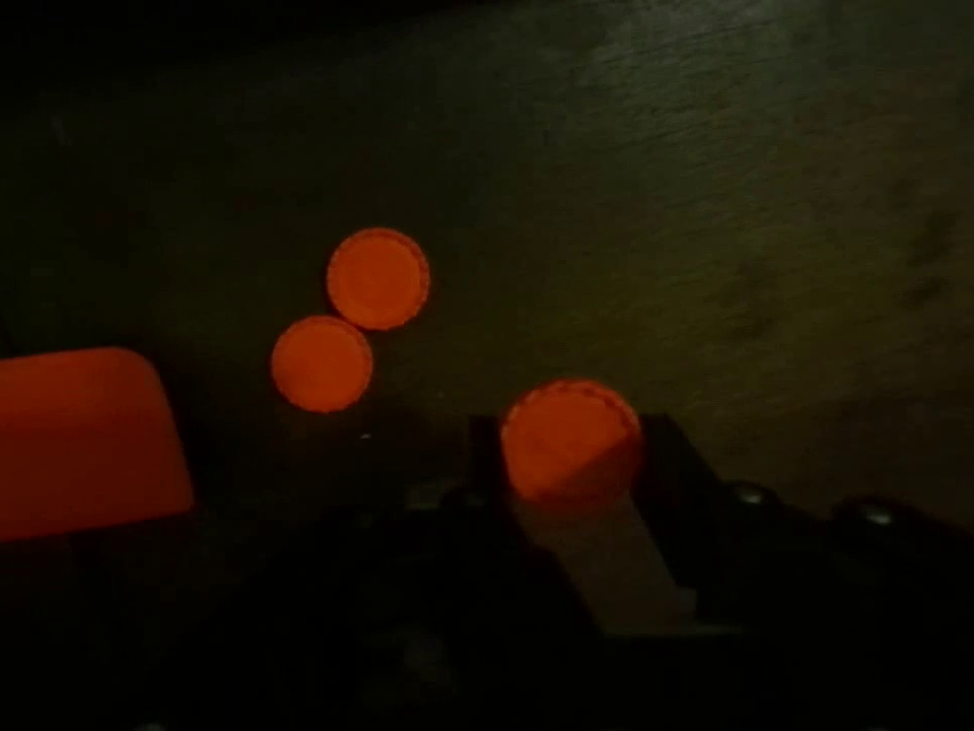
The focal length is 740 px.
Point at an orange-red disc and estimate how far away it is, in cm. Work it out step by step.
Pixel: (321, 361)
Endpoints: (271, 363), (371, 363)
Apparent span = 371 - 271 = 100 px
Real span: about 3.1 cm
Distance from the camera = focal length * real span / apparent span = 740 * 3.1 / 100 = 22.9 cm
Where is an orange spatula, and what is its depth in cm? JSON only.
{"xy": [23, 445], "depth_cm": 22.5}
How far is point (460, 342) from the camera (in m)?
0.242
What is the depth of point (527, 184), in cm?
22.9
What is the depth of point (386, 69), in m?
0.214
